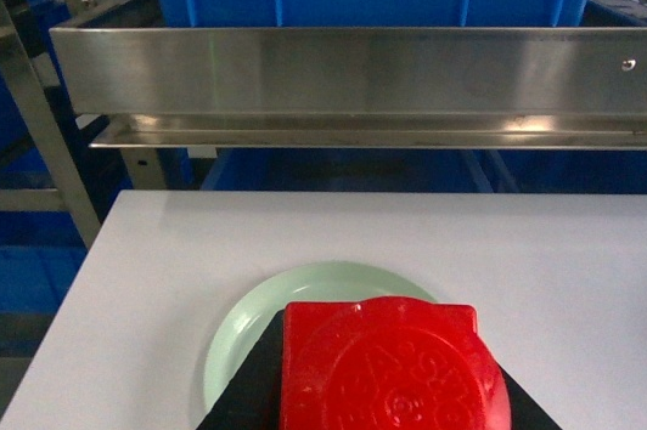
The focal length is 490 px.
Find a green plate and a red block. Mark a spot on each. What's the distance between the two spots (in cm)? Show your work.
Green plate: pixel (245, 337), depth: about 36.9 cm
Red block: pixel (390, 405), depth: about 6.3 cm
Difference across the image: about 9.3 cm
Depth difference = 36.9 - 6.3 = 30.6 cm
Straight-line distance = sqrt(difference across the image^2 + depth difference^2) = sqrt(9.3^2 + 30.6^2) = 32.0 cm
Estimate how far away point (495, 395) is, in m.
0.064
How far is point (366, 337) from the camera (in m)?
0.070
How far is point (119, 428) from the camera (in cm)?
32.6
